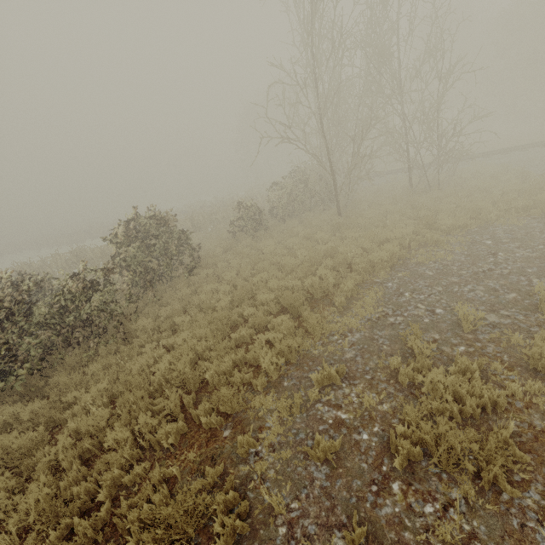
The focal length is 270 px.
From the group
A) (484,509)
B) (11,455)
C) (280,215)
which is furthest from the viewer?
(280,215)

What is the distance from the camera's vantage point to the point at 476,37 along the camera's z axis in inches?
1256

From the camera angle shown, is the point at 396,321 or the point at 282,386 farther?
the point at 396,321

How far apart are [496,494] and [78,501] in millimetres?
5695

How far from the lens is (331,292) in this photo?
8.57 m

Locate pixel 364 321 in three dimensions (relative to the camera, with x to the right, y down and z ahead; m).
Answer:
(2.30, 1.23, 6.85)

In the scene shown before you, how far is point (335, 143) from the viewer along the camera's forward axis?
16.0m

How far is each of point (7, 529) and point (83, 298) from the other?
5232 mm

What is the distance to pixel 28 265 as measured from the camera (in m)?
18.8

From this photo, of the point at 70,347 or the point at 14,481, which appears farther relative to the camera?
the point at 70,347

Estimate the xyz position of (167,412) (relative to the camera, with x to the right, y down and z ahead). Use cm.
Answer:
(-197, 263, 511)

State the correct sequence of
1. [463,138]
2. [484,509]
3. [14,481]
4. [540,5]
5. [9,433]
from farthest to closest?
[463,138]
[540,5]
[9,433]
[14,481]
[484,509]

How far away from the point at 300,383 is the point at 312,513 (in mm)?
2182

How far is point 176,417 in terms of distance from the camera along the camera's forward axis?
17.6ft

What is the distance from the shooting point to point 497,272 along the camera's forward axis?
7.41m

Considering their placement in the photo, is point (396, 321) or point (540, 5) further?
point (540, 5)

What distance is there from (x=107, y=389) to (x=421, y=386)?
6.93 meters

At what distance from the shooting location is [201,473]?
14.1 feet

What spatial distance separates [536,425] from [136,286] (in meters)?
12.1

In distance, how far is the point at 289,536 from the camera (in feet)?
10.9

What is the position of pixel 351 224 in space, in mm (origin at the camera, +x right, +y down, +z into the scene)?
(3828, -2338, 13242)

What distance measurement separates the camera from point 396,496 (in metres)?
3.45
